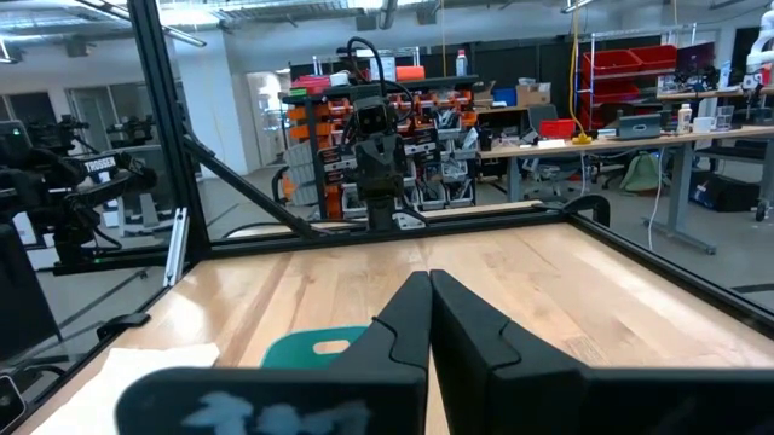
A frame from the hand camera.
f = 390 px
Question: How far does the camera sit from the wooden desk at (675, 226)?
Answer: Relative to the camera, the wooden desk at (675, 226) sits at a depth of 284.6 cm.

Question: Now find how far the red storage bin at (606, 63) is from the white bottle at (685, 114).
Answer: Straight-line distance, the white bottle at (685, 114) to the red storage bin at (606, 63): 143.8 cm.

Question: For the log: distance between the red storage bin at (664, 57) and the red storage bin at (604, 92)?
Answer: The distance separating the red storage bin at (664, 57) and the red storage bin at (604, 92) is roughly 61.4 cm.

